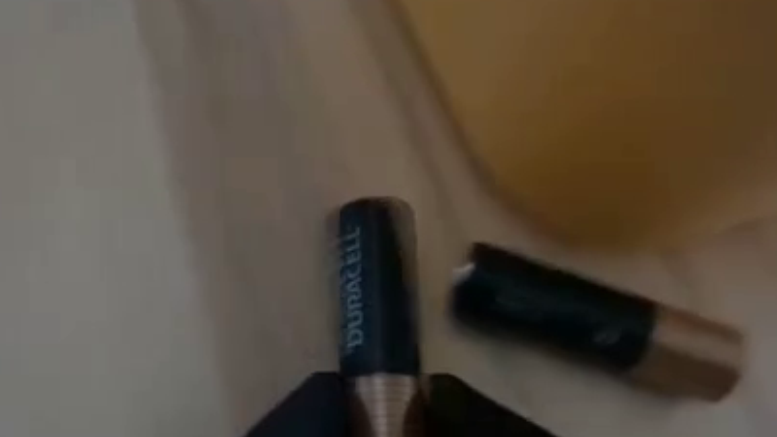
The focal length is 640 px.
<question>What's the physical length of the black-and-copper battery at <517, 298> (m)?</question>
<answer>0.047 meters</answer>
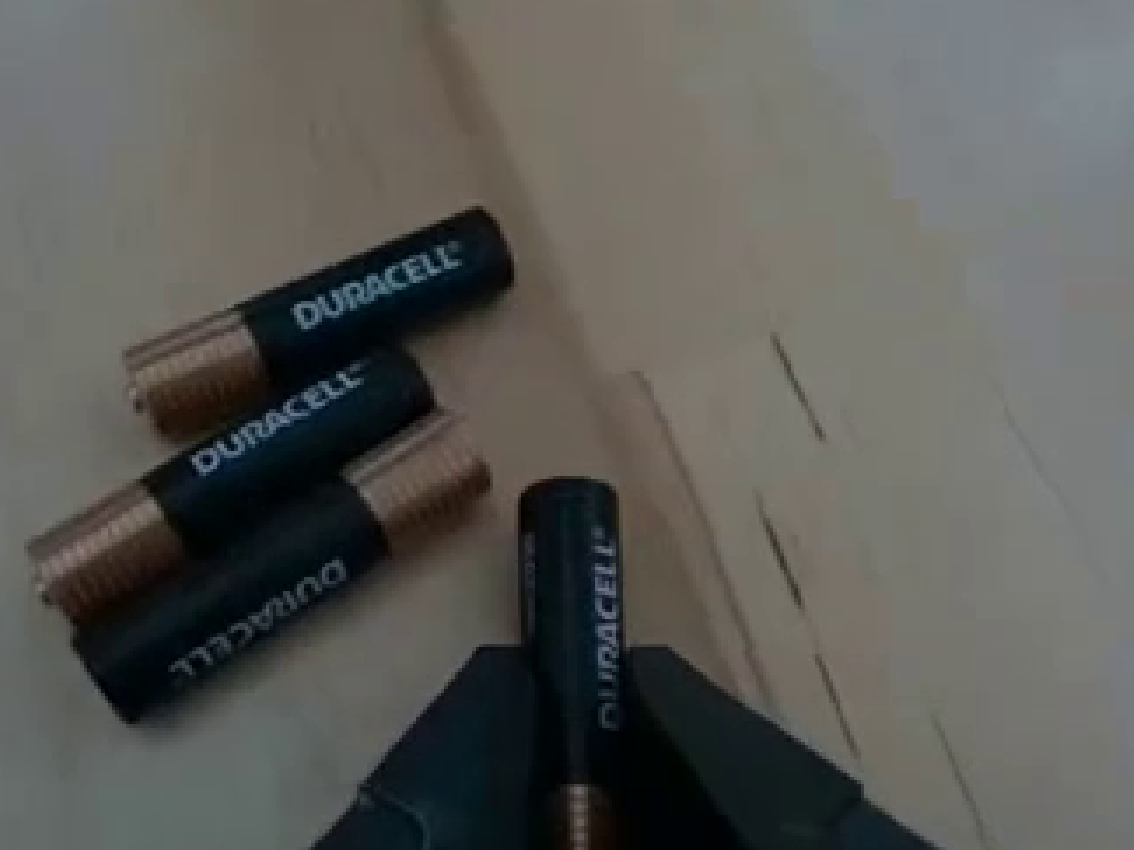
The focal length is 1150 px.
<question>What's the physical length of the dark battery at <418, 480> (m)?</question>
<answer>0.040 meters</answer>
